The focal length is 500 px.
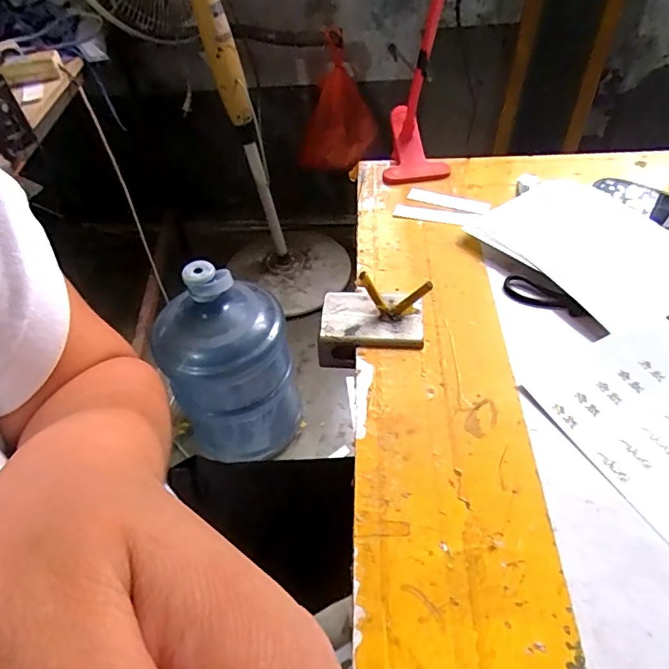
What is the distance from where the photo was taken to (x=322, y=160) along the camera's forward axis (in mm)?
1456

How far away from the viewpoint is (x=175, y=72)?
1361mm

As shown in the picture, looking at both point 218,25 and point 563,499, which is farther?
point 218,25

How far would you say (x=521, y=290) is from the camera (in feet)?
1.363

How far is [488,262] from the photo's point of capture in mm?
443

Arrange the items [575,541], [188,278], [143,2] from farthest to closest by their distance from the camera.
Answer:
[143,2] > [188,278] > [575,541]

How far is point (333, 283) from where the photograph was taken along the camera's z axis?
4.782 ft

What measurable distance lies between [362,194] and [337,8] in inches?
42.75

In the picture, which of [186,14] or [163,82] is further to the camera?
[163,82]

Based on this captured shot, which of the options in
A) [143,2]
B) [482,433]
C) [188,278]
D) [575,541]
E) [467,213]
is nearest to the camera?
[575,541]

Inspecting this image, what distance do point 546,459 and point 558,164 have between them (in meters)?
0.375

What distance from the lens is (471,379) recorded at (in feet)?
1.176

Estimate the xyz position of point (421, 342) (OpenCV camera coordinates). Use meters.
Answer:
(0.066, 0.006, 0.381)

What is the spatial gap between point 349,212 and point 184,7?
2.274ft

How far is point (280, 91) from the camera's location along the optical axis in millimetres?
1446

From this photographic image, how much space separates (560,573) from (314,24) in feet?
4.605

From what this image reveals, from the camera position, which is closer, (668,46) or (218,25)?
(218,25)

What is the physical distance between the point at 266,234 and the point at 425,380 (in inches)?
52.22

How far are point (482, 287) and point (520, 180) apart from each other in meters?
0.174

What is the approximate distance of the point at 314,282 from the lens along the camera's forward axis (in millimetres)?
1468

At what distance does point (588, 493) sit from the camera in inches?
11.65

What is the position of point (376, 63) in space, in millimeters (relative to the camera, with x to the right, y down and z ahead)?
(117, -757, 1398)

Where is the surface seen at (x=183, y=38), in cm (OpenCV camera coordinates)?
(-33.5, -65.7, 110.9)
